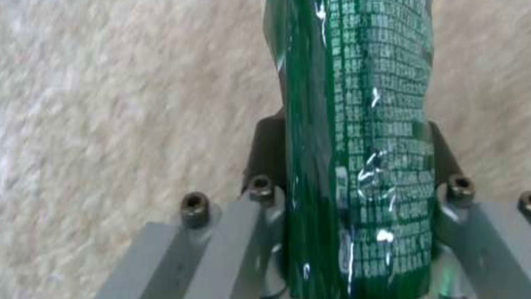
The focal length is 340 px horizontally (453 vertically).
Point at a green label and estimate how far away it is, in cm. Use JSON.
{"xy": [359, 133], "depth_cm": 8.7}
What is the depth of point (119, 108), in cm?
15.7
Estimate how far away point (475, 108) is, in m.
0.145
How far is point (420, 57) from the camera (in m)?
0.099
